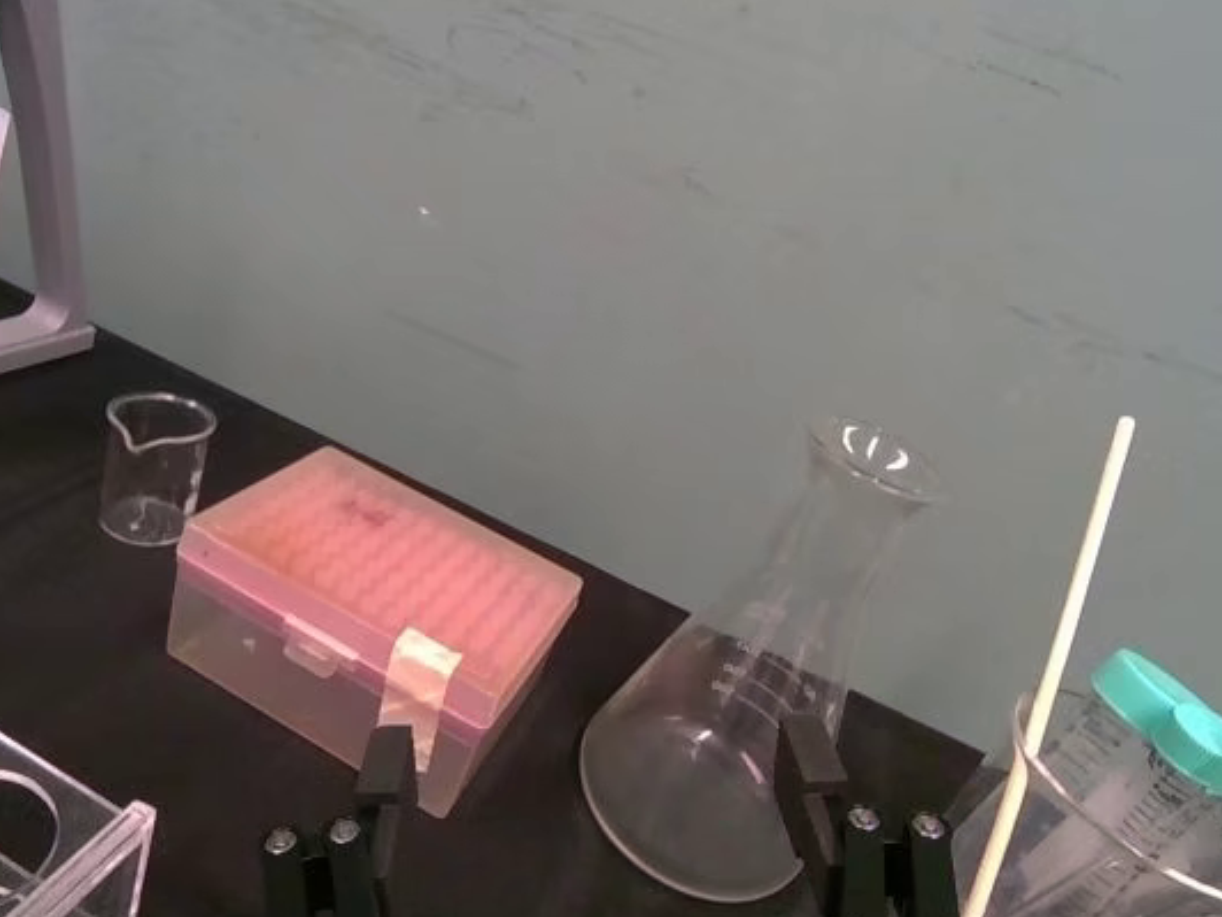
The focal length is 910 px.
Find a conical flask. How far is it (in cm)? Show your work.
Position in the image: (681, 748)
Endpoints: (662, 881), (832, 422)
Size in the image = √((832 - 662)² + (881 - 422)²) = 489 px
Actual size ≈ 15.5 cm
Depth = focal length · actual size / size in the image = 910 · 15.5 / 489 = 28.8 cm
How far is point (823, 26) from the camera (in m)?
0.568
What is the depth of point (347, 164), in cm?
70.5
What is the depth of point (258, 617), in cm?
28.4
